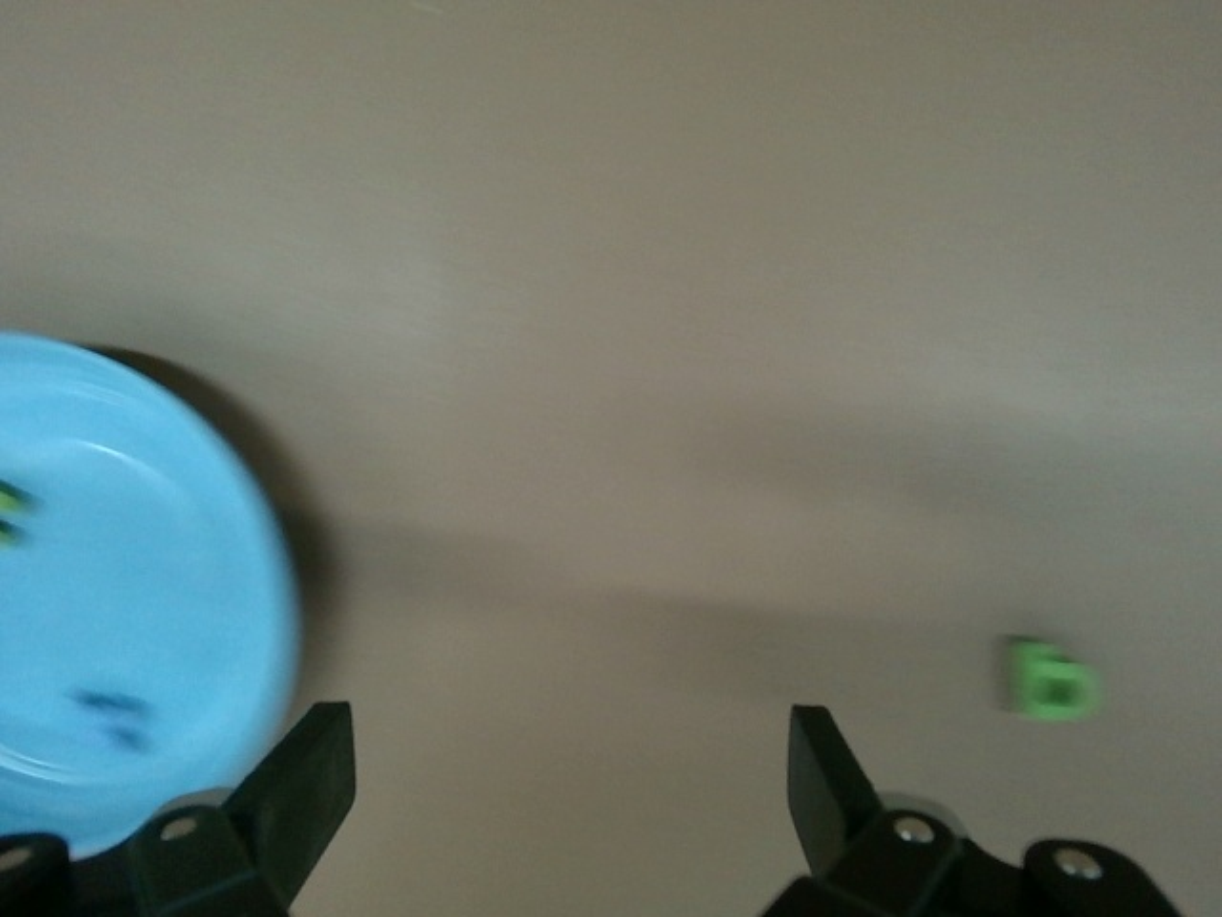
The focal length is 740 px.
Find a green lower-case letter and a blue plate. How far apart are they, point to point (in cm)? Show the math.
Green lower-case letter: at (1045, 681), depth: about 28.6 cm
Blue plate: at (136, 574), depth: about 29.1 cm
Offset in the image plane: about 36.0 cm
Depth offset = 29.1 - 28.6 = 0.5 cm
Distance = sqrt(offset in the image plane^2 + depth offset^2) = sqrt(36.0^2 + 0.5^2) = 36.0 cm
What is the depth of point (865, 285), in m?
0.27
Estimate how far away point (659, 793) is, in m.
0.30
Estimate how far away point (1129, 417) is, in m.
0.28
